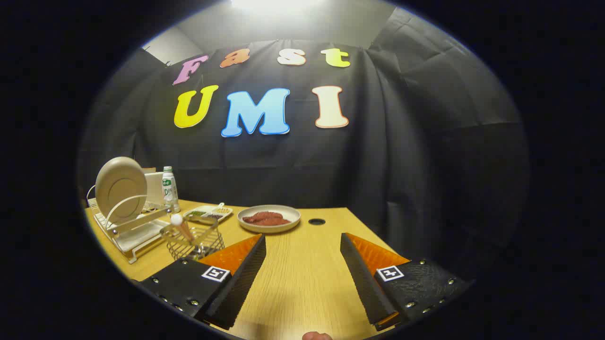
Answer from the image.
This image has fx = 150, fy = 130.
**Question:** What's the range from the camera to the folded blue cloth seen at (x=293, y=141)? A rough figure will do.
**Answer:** not in this picture

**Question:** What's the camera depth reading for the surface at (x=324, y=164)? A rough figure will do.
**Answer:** about 0.71 m

